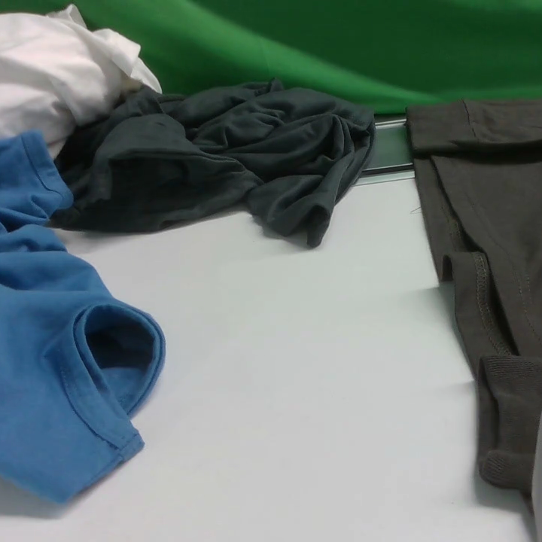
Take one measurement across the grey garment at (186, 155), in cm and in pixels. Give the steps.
Actual span ≈ 23.0 cm
Edges: (64, 147), (363, 167)
Apparent span = √((363 - 64)² + (167 - 147)²) = 300 px
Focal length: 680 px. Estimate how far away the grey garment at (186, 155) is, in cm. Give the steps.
Depth = focal length × actual span / apparent span = 680 × 23.0 / 300 = 52.1 cm
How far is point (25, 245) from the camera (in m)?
0.42
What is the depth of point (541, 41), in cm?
62.4
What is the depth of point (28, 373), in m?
0.32
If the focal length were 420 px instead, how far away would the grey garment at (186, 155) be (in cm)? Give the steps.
Depth = focal length × actual span / apparent span = 420 × 23.0 / 300 = 32.2 cm
